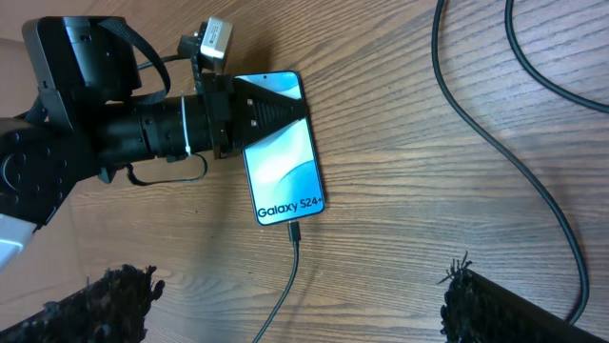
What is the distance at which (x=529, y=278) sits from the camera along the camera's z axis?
0.244 metres

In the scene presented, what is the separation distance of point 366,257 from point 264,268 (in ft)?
0.518

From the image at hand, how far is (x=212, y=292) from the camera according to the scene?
49.6 centimetres

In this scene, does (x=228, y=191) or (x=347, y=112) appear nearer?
(x=347, y=112)

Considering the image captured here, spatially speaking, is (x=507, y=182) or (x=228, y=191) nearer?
(x=507, y=182)

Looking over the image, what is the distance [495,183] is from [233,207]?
0.322 meters

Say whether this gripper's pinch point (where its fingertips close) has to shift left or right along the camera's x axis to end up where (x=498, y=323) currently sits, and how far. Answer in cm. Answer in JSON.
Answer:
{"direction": "right", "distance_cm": 4.7}

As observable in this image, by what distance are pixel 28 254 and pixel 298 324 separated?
772mm

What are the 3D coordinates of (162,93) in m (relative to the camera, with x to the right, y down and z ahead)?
(-0.132, -0.072, 0.290)

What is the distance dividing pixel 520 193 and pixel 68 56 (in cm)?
36.3

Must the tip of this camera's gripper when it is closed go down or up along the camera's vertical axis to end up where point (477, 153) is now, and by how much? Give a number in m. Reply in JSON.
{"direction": "up", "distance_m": 0.048}

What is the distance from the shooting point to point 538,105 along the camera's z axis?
0.228 metres

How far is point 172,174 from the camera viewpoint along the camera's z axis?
1.722 feet

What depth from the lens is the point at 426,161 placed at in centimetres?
28.0

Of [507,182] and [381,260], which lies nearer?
[507,182]

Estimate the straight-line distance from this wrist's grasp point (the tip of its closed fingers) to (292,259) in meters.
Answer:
0.304

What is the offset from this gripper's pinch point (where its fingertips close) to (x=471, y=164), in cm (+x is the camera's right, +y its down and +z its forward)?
(14.3, -4.0, 16.4)

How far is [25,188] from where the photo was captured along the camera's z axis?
21.4cm

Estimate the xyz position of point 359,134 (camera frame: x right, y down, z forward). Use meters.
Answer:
(0.059, -0.036, 0.315)

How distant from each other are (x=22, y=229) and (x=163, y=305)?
44.6 centimetres

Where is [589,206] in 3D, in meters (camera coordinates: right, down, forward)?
(0.205, 0.026, 0.218)

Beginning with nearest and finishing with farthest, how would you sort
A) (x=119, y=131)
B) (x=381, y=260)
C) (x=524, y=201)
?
(x=524, y=201) → (x=119, y=131) → (x=381, y=260)

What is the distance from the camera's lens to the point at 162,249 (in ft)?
1.885

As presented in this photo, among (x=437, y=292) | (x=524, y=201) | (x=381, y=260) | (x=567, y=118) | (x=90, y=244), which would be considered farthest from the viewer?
(x=90, y=244)

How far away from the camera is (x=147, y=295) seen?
94 millimetres

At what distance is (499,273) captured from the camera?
0.256 metres

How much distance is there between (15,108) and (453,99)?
39.42 inches
